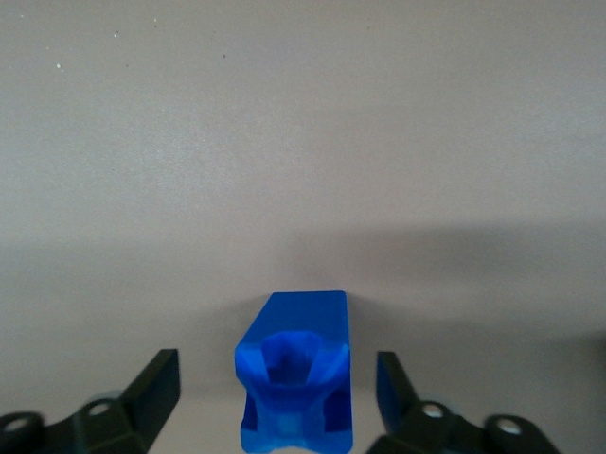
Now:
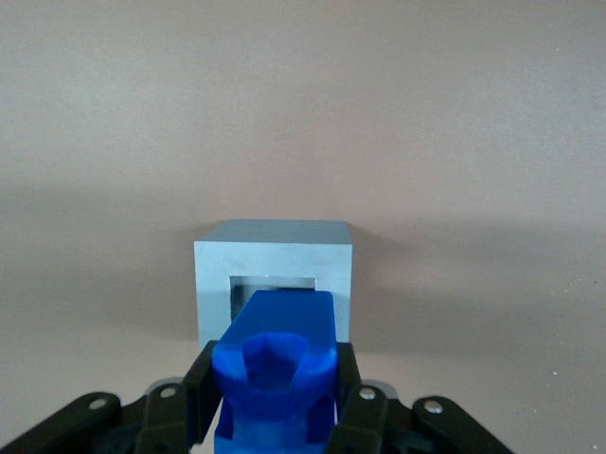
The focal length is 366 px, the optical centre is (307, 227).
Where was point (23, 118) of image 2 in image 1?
[385, 210]
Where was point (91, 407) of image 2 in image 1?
on the gripper
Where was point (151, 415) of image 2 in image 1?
on the gripper
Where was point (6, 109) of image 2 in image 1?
[363, 201]
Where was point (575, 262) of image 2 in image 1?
out of view
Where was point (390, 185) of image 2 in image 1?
out of view
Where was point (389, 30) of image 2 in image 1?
out of view
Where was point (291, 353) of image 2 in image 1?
moved
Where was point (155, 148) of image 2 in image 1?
[569, 227]
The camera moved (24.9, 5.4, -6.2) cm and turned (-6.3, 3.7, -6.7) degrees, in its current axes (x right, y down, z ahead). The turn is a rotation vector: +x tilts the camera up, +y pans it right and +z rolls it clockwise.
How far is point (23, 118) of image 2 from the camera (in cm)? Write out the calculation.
Same point in image 1: (385, 210)
Lens distortion: small
With the camera's turn undone = (385, 210) rotated by (6.3, -3.7, 6.7) degrees = (365, 178)
Shift in x = 365 - 23 = 342 px
Pixels from centre = 365 - 307 = 58 px
Depth = (focal length * move right - pixels from centre * move ahead) / shift = (366 * 24.9 - 58 * (-6.2)) / 342 = (9113.4 - (-359.6)) / 342 = 9473 / 342 = 27.7 cm
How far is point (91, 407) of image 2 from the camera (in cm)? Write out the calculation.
Same point in image 1: it moves with the camera, so can't triangulate
Depth by eye ≈ 9.8 cm
